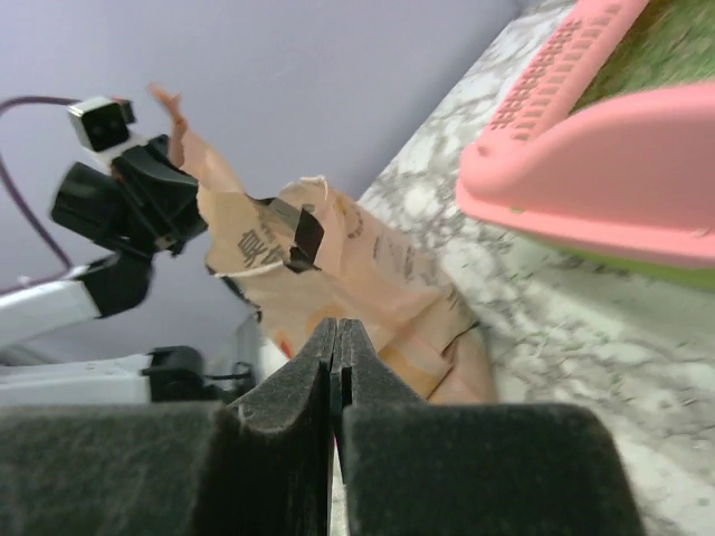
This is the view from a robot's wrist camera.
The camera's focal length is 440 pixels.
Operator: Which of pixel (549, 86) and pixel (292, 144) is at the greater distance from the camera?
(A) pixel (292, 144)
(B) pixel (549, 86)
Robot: A
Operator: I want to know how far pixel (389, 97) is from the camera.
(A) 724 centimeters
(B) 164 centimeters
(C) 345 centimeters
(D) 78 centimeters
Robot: D
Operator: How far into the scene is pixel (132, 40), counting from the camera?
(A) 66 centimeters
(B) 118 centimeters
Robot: A
